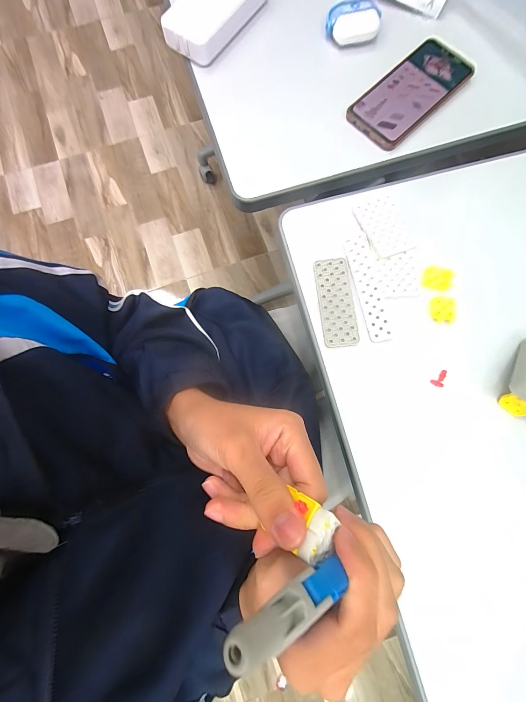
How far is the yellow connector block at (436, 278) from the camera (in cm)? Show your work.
Opposite edges: (421, 278), (454, 278)
Physical span across the view ≈ 3.6 cm
Apparent span = 454 - 421 = 33 px
Focal length ≈ 290 px
Depth = focal length · physical span / apparent span = 290 · 3.6 / 33 = 31.6 cm
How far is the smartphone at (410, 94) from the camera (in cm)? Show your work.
Opposite edges: (365, 135), (455, 52)
Physical span across the view ≈ 15.1 cm
Apparent span = √((455 - 365)² + (135 - 52)²) = 122 px
Depth = focal length · physical span / apparent span = 290 · 15.1 / 122 = 35.9 cm
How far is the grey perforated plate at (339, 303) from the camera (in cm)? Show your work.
Opposite edges: (329, 259), (343, 347)
Physical span across the view ≈ 9.8 cm
Apparent span = √((343 - 329)² + (347 - 259)²) = 89 px
Depth = focal length · physical span / apparent span = 290 · 9.8 / 89 = 31.9 cm
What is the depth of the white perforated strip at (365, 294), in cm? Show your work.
Opposite edges: (354, 236), (383, 341)
Physical span across the view ≈ 12.0 cm
Apparent span = √((383 - 354)² + (341 - 236)²) = 109 px
Depth = focal length · physical span / apparent span = 290 · 12.0 / 109 = 31.9 cm
